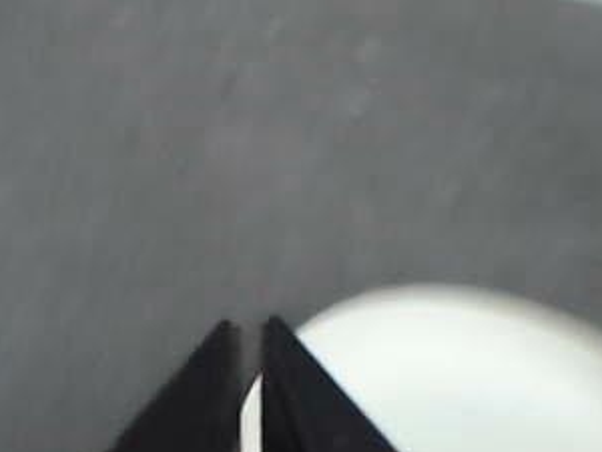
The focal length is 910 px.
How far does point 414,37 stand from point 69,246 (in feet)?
1.138

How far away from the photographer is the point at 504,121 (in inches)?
22.26

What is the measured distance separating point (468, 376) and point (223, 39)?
27.6cm

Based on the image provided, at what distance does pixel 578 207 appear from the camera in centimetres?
50.5

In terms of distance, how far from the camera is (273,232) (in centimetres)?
41.1

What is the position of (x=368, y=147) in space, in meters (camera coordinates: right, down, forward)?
(0.036, -0.042, 0.493)

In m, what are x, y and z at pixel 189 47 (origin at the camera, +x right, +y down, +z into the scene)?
(-0.066, -0.105, 0.528)

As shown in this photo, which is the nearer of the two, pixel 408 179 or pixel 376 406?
pixel 376 406

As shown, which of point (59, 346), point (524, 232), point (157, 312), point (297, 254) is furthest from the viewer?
point (524, 232)

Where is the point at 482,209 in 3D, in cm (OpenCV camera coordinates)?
(9.3, -0.9, 47.5)

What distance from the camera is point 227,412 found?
0.100 metres

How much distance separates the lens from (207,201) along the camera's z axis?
1.360 feet

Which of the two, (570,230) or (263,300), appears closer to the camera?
(263,300)

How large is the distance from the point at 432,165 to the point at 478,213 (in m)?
0.041

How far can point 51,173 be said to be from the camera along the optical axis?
398mm

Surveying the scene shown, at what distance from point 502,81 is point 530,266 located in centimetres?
20.2

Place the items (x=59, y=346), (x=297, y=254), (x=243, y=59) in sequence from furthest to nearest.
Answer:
(x=243, y=59)
(x=297, y=254)
(x=59, y=346)

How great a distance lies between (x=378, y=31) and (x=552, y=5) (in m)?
0.218

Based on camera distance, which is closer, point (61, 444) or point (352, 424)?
point (352, 424)

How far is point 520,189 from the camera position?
50.4cm

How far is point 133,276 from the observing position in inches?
14.24

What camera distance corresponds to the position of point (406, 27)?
2.113 feet

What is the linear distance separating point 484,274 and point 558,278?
0.131 ft
